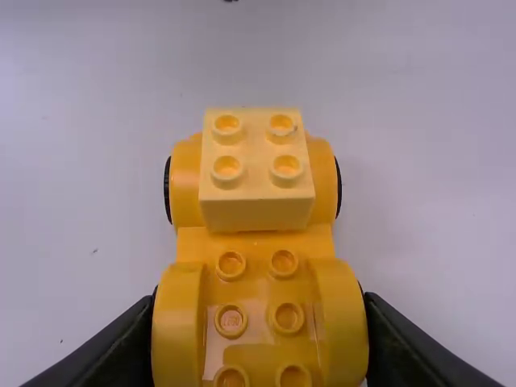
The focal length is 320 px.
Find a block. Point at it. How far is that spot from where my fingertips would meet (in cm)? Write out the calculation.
Where the fingertips would meet: at (261, 313), depth ≈ 9.5 cm
Block: at (255, 175), depth ≈ 8.9 cm
Forward = object depth − fingertip depth = 8.9 − 9.5 = -0.6 cm
Right of the fingertips ≈ -0.2 cm
Down from the fingertips ≈ -4.1 cm
Straight-line distance = √(forward² + right² + down²) = √((-0.6)² + (-0.2)² + (-4.1)²) = 4.1 cm
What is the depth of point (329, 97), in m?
0.17
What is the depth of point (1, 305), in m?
0.11
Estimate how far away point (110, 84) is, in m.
0.17
